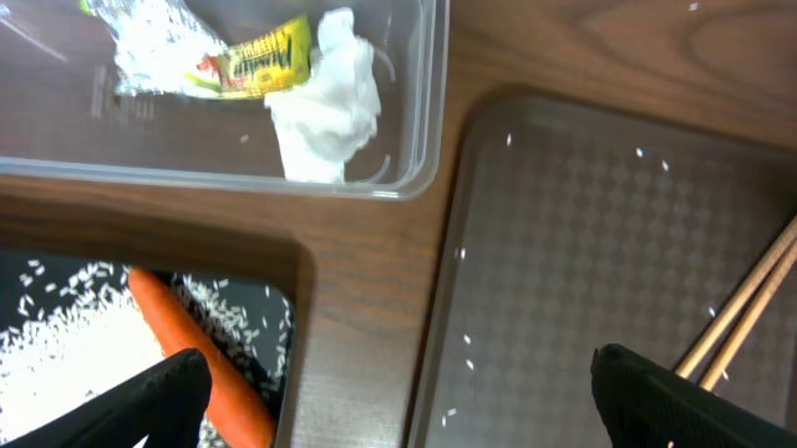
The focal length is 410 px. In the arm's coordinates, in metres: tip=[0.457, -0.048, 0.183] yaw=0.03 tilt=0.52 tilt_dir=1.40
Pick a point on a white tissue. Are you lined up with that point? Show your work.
White tissue: pixel (325, 112)
Going straight down, the gripper lands at: (369, 286)
Gap right in the picture ≈ -0.032 m
Gap up in the picture ≈ 0.114 m
Picture right, in the arm's axes = (cos(yaw), sin(yaw)) = (cos(0.03), sin(0.03)) = (1.000, 0.030)
Picture up, in the arm's axes = (-sin(yaw), cos(yaw)) = (-0.030, 1.000)
Move = gap right · picture right + gap up · picture up = -0.032 · (1.000, 0.030) + 0.114 · (-0.030, 1.000) = (-0.035, 0.113) m
Target = tip + move = (0.457, -0.048) + (-0.035, 0.113) = (0.422, 0.065) m
Distance to move = √((-0.035)² + 0.113²) = 0.118 m
Lined up (within 0.02 m)? 0.118 ≥ 0.02, so no
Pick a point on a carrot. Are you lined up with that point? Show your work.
Carrot: pixel (239, 416)
Going straight down, the gripper lands at: (369, 286)
Gap right in the picture ≈ -0.079 m
Gap up in the picture ≈ -0.078 m
Picture right, in the arm's axes = (cos(yaw), sin(yaw)) = (cos(0.03), sin(0.03)) = (1.000, 0.030)
Picture up, in the arm's axes = (-sin(yaw), cos(yaw)) = (-0.030, 1.000)
Move = gap right · picture right + gap up · picture up = -0.079 · (1.000, 0.030) + (-0.078) · (-0.030, 1.000) = (-0.077, -0.080) m
Target = tip + move = (0.457, -0.048) + (-0.077, -0.080) = (0.380, -0.128) m
Distance to move = √((-0.077)² + (-0.080)²) = 0.111 m
Lined up (within 0.02 m)? 0.111 ≥ 0.02, so no
